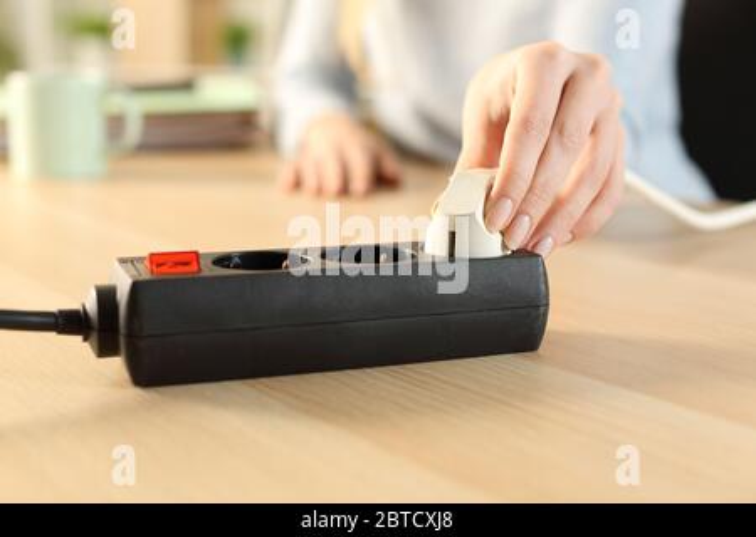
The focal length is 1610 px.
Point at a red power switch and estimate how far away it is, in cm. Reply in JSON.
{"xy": [173, 262], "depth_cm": 73.1}
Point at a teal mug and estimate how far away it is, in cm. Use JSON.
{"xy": [66, 125], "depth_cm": 142.0}
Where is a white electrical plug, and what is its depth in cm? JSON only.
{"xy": [464, 218], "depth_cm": 77.4}
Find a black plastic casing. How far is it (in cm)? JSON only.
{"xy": [321, 314], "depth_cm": 73.6}
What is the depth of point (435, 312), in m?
0.76
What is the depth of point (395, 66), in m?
1.61
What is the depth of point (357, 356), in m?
0.76
